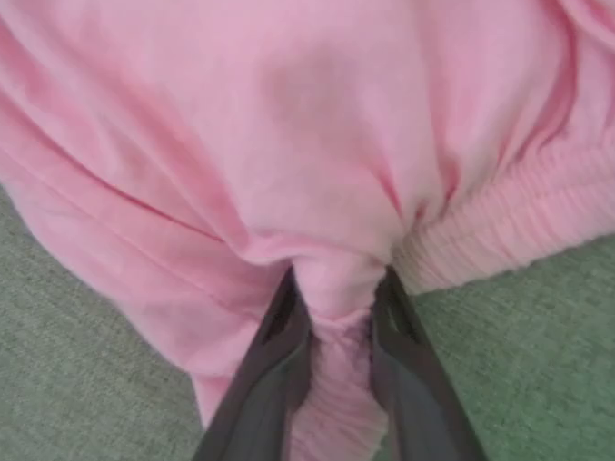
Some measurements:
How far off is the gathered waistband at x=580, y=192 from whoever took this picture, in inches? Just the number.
3.1

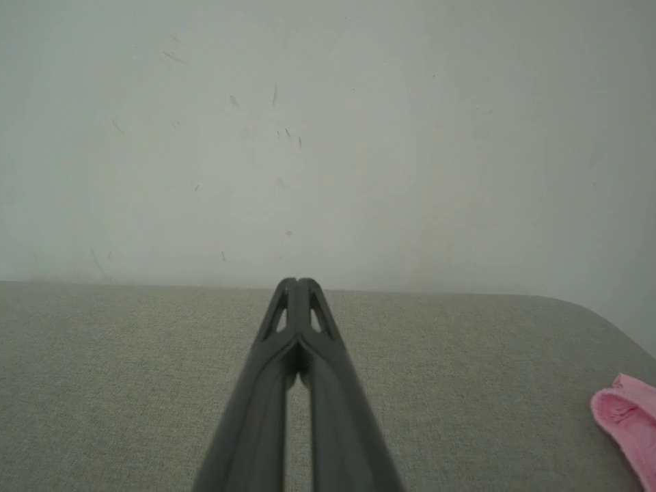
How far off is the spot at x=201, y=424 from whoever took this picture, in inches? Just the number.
10.1

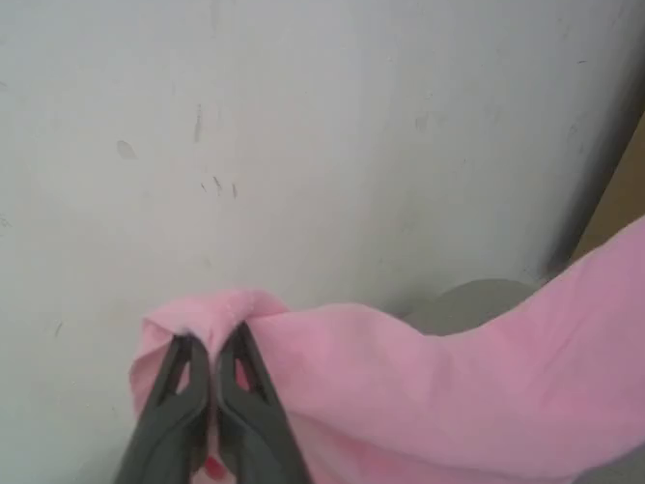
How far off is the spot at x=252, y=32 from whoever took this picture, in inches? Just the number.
12.9

